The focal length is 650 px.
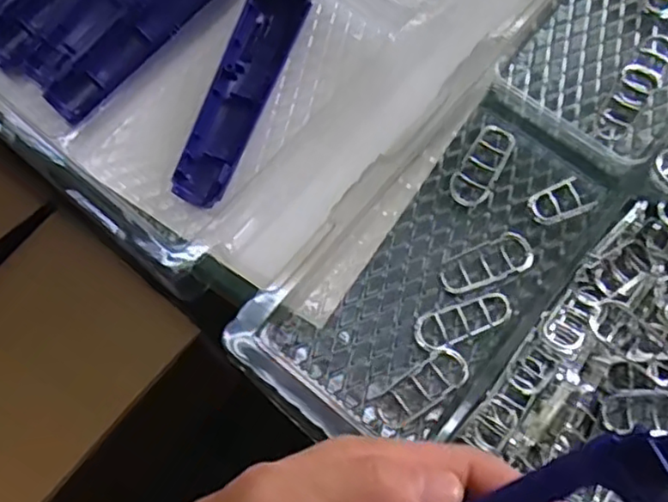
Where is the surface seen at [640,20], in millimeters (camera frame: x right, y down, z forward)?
(194, -146, 409)

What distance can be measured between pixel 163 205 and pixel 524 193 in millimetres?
211

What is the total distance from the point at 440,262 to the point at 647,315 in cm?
11.2

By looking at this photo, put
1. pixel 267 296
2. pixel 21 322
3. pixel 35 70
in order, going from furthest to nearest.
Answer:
pixel 21 322 > pixel 35 70 > pixel 267 296

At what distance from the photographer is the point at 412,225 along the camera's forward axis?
1.207 ft

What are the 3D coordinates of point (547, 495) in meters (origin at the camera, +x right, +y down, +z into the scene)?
(0.072, 0.082, 0.218)

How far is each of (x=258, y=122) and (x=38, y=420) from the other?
1.041 feet

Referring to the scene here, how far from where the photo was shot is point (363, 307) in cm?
35.7

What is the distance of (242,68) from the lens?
0.40m

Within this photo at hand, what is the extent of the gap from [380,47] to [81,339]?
33.2cm

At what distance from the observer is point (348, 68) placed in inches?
15.98

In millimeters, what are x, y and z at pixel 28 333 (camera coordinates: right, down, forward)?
(-244, 66, 517)

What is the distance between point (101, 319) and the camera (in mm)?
531

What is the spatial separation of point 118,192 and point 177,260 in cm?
7.1

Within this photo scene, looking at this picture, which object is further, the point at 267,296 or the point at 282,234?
the point at 282,234

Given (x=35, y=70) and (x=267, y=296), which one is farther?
(x=35, y=70)

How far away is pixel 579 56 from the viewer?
0.40 meters

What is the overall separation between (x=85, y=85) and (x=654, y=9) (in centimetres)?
36.1

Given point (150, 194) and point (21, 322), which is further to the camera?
point (21, 322)

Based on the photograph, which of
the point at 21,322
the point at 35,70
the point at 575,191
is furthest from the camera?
the point at 21,322

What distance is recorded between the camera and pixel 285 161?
38.5cm

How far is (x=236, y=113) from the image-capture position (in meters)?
0.39

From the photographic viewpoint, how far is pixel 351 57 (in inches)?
16.05
